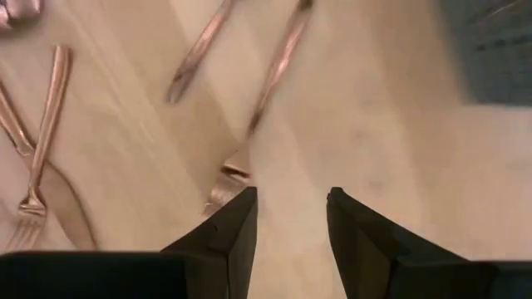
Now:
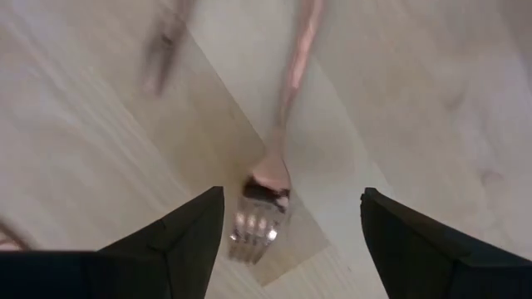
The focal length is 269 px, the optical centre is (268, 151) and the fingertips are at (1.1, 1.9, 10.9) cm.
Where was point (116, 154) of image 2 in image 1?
[145, 140]
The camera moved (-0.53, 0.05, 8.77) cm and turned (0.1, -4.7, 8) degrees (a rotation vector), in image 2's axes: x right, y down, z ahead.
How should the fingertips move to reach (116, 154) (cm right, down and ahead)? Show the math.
Match in image 1: (145, 140)
Lens distortion: small
Corrected for the turn = (145, 140) rotated by (-0.1, 4.7, -8) degrees = (170, 156)
Parallax in x = 170 - 116 = 54 px
Pixels from centre = 170 - 268 = -98 px
Depth = (focal length · move right - pixels from centre · move ahead) / parallax = (269 · (-0.53) - (-98) · 8.77) / 54 = (-142.57 - (-859.46)) / 54 = 716.89 / 54 = 13.3 cm
Right of the camera = (x - centre x) · depth / focal length = (116 - 268) · 13.3 / 269 = -7.5 cm
Down from the camera = (y - centre y) · depth / focal length = (154 - 151) · 13.3 / 269 = 0.1 cm
From the fingertips = (right, down, depth) - fingertips = (-7.5, 0.1, 13.3) - (1.1, 1.9, 10.9) = (-8.6, -1.8, 2.4) cm
Is that point where the fingertips would close? no
